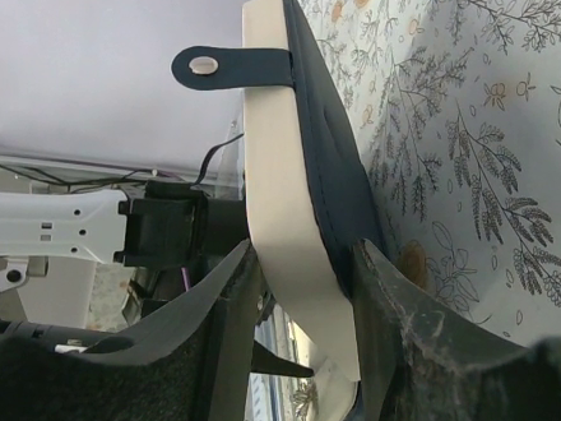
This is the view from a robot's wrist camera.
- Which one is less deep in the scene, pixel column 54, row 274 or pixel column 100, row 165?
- Pixel column 100, row 165
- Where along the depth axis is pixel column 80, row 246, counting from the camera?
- 45.5 cm
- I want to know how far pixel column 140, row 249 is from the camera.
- 47.6 cm
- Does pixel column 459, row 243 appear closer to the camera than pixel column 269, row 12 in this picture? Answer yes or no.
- No
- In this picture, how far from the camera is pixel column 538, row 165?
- 18.1 cm
